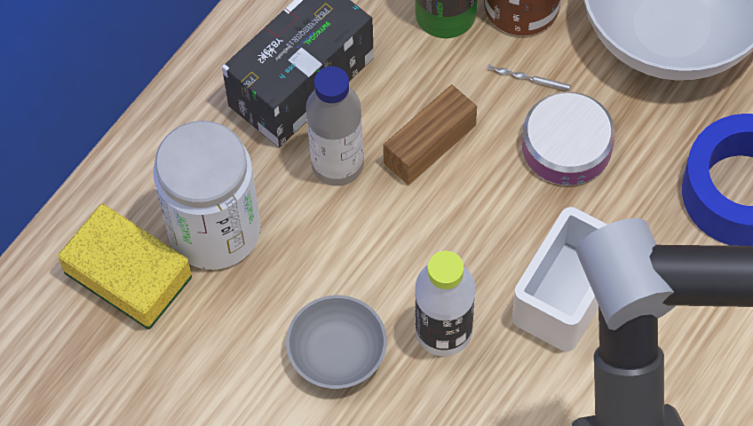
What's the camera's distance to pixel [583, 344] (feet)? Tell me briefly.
Maybe 6.1 ft.

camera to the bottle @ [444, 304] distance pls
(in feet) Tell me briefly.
Around 5.8 ft.

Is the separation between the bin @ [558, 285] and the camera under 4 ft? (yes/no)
No

